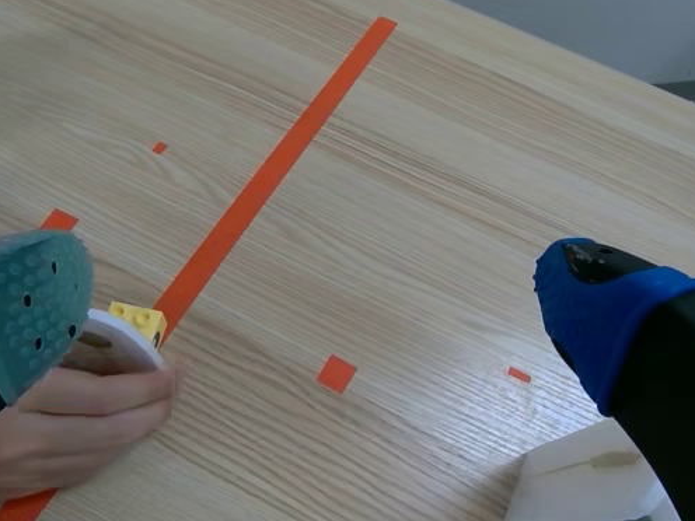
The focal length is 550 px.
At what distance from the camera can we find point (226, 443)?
1.058 ft

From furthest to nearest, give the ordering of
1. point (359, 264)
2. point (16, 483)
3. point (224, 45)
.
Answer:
1. point (224, 45)
2. point (359, 264)
3. point (16, 483)

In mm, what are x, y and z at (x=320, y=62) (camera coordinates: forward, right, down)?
(474, -24, -174)

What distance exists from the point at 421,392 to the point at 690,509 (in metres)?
0.275

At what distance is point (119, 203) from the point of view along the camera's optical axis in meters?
0.389

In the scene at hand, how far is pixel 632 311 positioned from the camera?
83mm

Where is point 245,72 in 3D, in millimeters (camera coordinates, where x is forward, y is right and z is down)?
(460, -86, -160)

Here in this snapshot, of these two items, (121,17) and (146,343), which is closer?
(146,343)

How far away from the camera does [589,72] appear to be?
1.655ft

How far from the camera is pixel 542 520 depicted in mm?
277

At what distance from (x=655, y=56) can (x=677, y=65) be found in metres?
0.086

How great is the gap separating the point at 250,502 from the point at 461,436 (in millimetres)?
130

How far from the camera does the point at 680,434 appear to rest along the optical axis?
77 millimetres

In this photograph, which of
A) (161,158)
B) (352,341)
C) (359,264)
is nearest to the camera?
(352,341)

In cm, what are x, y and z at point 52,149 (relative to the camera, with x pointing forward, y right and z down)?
(40.5, -21.8, -8.3)

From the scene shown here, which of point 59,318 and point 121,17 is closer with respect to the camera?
point 59,318

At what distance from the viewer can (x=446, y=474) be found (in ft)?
1.071

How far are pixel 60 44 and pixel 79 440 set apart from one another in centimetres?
34.1

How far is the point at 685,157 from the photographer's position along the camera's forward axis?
1.526 ft

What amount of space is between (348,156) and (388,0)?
0.200 metres

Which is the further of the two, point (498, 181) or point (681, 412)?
point (498, 181)

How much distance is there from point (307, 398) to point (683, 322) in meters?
0.283

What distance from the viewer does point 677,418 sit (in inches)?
3.05
